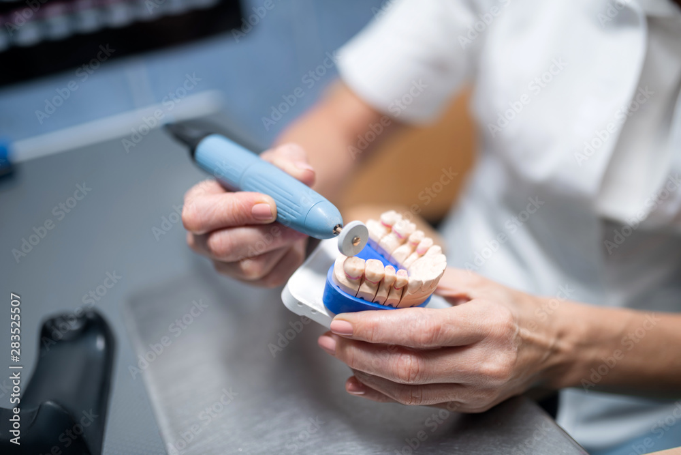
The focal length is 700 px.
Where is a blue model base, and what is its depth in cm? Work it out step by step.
Pixel: (351, 301)
Opposite edges: (324, 305), (395, 265)
Span in pixels = √((395 − 324)² + (305 − 265)²) = 81 px
True span ≈ 4.4 cm
Depth = focal length × true span / span in pixels = 700 × 4.4 / 81 = 38.0 cm
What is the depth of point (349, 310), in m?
0.384
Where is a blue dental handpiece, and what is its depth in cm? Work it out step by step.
Pixel: (261, 181)
Opposite edges: (167, 125), (340, 230)
Span in pixels = √((340 − 167)² + (230 − 125)²) = 202 px
True span ≈ 12.1 cm
Depth = focal length × true span / span in pixels = 700 × 12.1 / 202 = 41.9 cm
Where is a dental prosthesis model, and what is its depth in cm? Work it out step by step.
Pixel: (386, 269)
Opposite edges: (325, 300), (436, 245)
Span in pixels = √((436 − 325)² + (300 − 245)²) = 124 px
True span ≈ 6.7 cm
Depth = focal length × true span / span in pixels = 700 × 6.7 / 124 = 37.8 cm
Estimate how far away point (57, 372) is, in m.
0.431
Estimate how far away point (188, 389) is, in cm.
44.9
